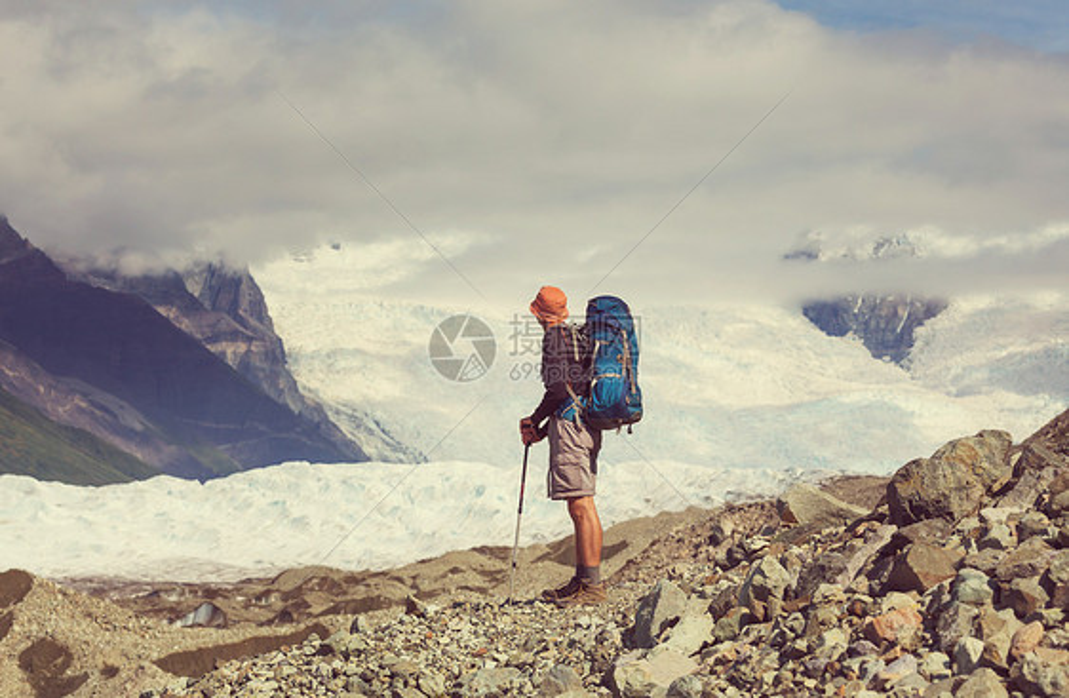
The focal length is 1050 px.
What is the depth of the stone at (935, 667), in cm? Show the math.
Edge pixels: (918, 667), (951, 667)
True size ≈ 20.4 cm
Size in pixels = 951 − 918 = 33 px
Depth = focal length × true size ÷ size in pixels = 1050 × 20.4 ÷ 33 = 649.1 cm
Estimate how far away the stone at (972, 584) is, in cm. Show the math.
Edge pixels: (951, 592), (993, 592)
True size ≈ 28.3 cm
Size in pixels = 993 − 951 = 42 px
Depth = focal length × true size ÷ size in pixels = 1050 × 28.3 ÷ 42 = 707.5 cm
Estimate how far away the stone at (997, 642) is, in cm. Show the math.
Edge pixels: (1000, 610), (1000, 668)
True size ≈ 35.2 cm
Size in pixels = 668 − 610 = 58 px
Depth = focal length × true size ÷ size in pixels = 1050 × 35.2 ÷ 58 = 637.2 cm
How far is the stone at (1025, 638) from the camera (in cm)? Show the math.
Edge pixels: (1009, 650), (1044, 628)
True size ≈ 24.1 cm
Size in pixels = √((1044 − 1009)² + (650 − 628)²) = 41 px
Depth = focal length × true size ÷ size in pixels = 1050 × 24.1 ÷ 41 = 617.2 cm
